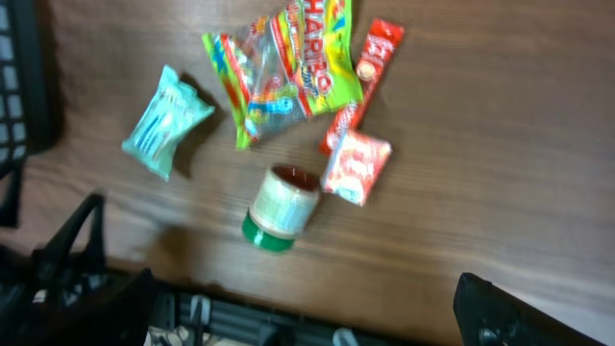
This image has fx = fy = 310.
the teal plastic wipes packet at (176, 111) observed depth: 37.1 cm
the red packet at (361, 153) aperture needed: 5.5 cm
